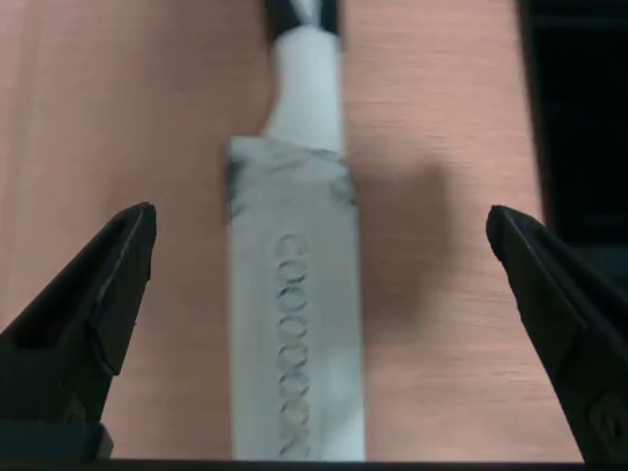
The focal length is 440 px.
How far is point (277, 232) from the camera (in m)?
0.173
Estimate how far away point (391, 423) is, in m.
0.173
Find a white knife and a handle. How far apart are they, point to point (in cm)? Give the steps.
White knife: pixel (292, 209), depth ~ 17.5 cm
Handle: pixel (301, 41), depth ~ 19.1 cm
Gap across the image ~ 7.4 cm
Depth gap = 19.1 - 17.5 = 1.6 cm
Distance = sqrt(gap across the image**2 + depth gap**2) = sqrt(7.4**2 + 1.6**2) = 7.6 cm
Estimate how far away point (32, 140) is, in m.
0.192
